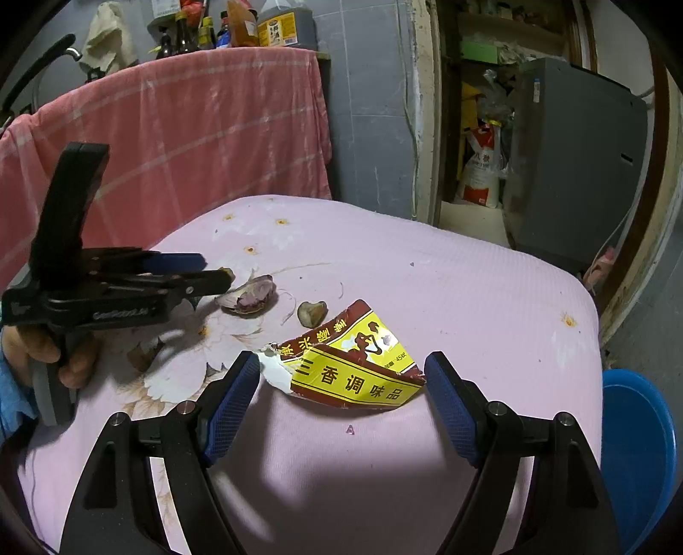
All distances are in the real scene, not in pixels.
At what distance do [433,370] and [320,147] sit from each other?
564 millimetres

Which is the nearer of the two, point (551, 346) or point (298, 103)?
point (551, 346)

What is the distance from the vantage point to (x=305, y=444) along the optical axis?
0.105 meters

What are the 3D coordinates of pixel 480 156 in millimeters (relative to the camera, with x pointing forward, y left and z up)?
(1164, -774, 701)

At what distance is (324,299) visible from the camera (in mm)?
184

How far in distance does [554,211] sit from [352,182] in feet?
2.559

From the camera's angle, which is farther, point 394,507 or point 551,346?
point 551,346

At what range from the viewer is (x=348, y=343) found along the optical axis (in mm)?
125

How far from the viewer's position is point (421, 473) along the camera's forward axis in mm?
89

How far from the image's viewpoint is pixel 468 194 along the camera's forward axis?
52.25 inches

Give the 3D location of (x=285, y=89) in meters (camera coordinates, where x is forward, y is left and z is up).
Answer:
(0.390, 0.101, 0.371)

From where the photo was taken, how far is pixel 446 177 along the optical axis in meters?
1.294

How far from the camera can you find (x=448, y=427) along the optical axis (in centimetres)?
8.3

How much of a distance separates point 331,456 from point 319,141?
0.592 m

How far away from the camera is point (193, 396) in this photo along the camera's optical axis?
0.388ft

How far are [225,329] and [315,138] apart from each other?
49.7cm

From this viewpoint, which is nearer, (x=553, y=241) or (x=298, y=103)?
(x=298, y=103)

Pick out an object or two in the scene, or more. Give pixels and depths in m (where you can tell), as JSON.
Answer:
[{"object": "pink floral cloth", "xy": [469, 299], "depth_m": 0.166}, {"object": "blue bin", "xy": [638, 452]}, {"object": "onion skin", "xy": [252, 295], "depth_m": 0.172}]
